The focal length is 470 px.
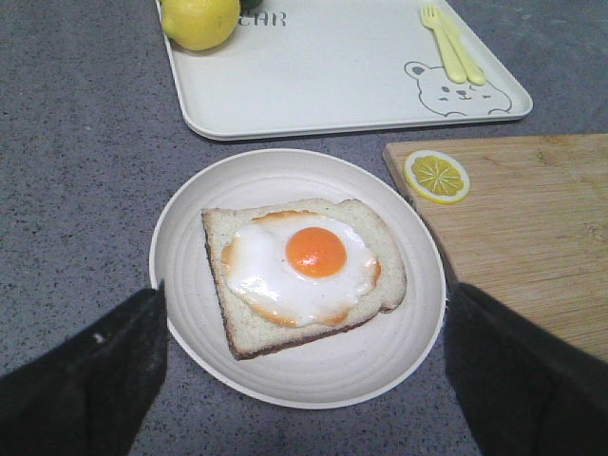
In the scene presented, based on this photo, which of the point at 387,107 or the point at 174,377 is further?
the point at 387,107

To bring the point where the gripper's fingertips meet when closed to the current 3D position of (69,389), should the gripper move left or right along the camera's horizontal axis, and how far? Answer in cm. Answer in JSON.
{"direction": "left", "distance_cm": 3.5}

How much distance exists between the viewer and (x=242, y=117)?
1.404ft

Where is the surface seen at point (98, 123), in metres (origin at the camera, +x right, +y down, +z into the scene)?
(-0.168, -0.069, 0.385)

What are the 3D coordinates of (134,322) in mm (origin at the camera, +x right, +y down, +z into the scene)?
(-34, 23, 95)

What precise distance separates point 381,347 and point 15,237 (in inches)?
9.85

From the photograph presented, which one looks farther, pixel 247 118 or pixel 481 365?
pixel 247 118

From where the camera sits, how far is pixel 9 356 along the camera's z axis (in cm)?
26.5

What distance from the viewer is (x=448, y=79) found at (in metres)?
0.540

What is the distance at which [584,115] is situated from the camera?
569 millimetres

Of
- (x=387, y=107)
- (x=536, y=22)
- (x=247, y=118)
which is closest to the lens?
(x=247, y=118)

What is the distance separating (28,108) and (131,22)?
15.0cm

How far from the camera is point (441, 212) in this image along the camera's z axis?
1.282 feet

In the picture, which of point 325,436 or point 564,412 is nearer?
point 564,412

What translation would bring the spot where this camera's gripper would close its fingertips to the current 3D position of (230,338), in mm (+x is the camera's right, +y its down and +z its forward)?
(-44, 45, 165)

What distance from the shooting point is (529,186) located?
0.441m

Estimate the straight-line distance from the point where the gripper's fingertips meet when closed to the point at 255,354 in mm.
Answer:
177

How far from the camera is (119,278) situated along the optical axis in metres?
0.307

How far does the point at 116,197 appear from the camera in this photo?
0.345 metres

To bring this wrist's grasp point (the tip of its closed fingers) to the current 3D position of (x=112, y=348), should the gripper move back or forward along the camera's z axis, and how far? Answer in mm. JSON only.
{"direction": "back", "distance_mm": 31}

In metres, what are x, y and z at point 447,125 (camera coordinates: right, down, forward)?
(0.149, -0.086, 0.489)

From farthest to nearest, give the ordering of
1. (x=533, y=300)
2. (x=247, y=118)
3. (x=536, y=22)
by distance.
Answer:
(x=536, y=22)
(x=247, y=118)
(x=533, y=300)

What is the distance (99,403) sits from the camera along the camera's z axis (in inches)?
3.16

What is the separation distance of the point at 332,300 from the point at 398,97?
0.915ft

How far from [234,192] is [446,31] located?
1.297 ft

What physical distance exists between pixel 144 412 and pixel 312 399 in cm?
18.3
